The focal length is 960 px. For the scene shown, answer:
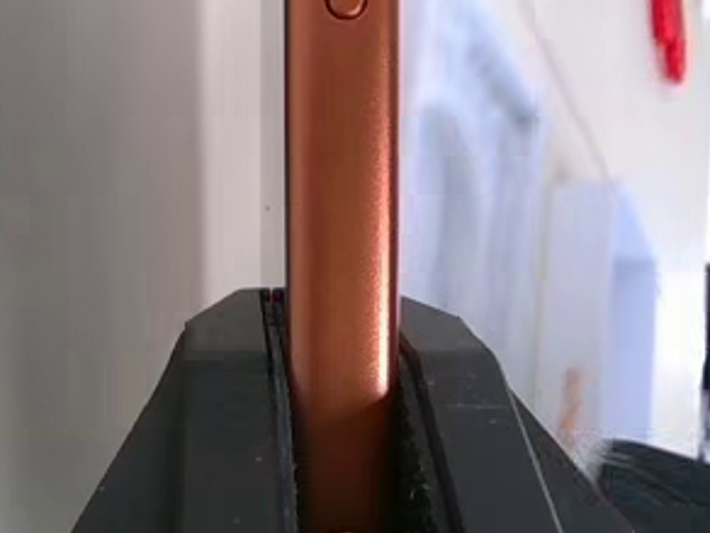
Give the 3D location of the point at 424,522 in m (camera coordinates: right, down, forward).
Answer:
(0.005, 0.018, 0.068)

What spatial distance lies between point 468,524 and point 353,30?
0.125 ft

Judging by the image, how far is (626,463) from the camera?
158 mm

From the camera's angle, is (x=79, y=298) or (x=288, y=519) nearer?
(x=288, y=519)

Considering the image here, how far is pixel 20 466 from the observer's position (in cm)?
12.9

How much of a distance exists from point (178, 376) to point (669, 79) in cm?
63.3

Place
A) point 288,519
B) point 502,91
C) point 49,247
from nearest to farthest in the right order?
point 288,519 → point 49,247 → point 502,91

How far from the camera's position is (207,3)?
17.9 centimetres

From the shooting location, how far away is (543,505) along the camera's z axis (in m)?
0.067

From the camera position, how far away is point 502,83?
0.335 m

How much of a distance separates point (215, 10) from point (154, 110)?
0.097ft

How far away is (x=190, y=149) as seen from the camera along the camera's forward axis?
0.565 feet

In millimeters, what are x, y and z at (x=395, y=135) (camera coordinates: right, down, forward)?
(3, -10, 77)

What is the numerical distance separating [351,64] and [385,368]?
0.024m

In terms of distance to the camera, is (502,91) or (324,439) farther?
(502,91)

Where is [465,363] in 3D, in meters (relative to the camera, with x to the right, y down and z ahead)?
(0.009, 0.008, 0.080)

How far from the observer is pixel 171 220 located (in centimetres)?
16.6

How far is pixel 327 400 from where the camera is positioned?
7.5 cm

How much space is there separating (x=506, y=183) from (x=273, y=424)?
0.904 feet

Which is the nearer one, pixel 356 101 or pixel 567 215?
pixel 356 101

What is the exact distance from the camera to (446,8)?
28.3 cm

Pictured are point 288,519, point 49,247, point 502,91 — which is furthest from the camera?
point 502,91
